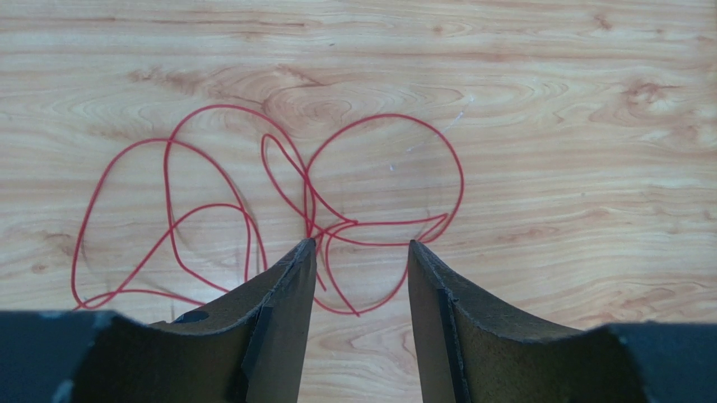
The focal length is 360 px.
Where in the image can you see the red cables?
[315, 223]

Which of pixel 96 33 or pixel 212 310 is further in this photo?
pixel 96 33

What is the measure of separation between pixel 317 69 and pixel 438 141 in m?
0.105

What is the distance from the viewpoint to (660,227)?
0.314 meters

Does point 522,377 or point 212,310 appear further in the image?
point 212,310

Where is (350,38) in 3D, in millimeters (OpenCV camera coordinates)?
(-9, -122, 267)

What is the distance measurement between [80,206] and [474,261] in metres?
0.280

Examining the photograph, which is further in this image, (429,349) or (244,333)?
(429,349)

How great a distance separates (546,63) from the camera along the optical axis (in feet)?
0.969

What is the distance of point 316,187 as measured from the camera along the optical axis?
262 mm

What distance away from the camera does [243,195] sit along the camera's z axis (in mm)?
254

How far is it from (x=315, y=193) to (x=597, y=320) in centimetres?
25.7

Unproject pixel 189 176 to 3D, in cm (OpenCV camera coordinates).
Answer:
(-11.9, -2.0, 24.7)

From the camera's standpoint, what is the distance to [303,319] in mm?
116

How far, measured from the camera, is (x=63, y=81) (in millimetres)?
234

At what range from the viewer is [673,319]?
316 millimetres

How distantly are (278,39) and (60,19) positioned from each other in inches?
5.45

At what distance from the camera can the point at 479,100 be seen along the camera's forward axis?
0.285m
